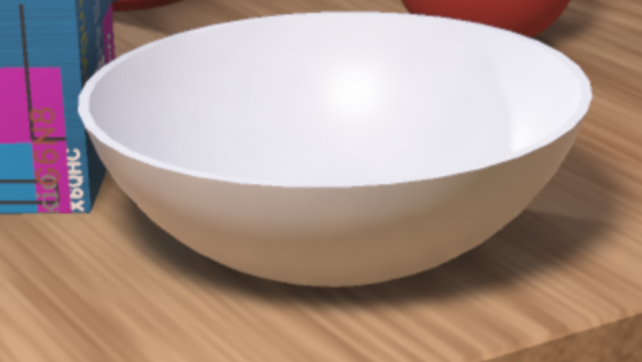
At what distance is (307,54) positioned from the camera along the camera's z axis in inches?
24.13

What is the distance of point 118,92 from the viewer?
0.570m

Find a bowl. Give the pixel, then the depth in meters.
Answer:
[334,129], 0.608 meters

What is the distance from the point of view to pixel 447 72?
0.602 metres

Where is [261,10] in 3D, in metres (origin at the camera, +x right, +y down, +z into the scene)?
(-0.025, -0.070, 0.779)

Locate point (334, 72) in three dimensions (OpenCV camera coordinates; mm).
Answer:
(4, -35, 613)

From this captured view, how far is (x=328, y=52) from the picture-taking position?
613 millimetres

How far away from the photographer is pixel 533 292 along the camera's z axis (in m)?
0.529

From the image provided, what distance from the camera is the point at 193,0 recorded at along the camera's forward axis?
79.4cm

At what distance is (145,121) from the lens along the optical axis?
1.897ft

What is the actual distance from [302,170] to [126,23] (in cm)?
19.3

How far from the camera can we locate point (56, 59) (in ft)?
1.861
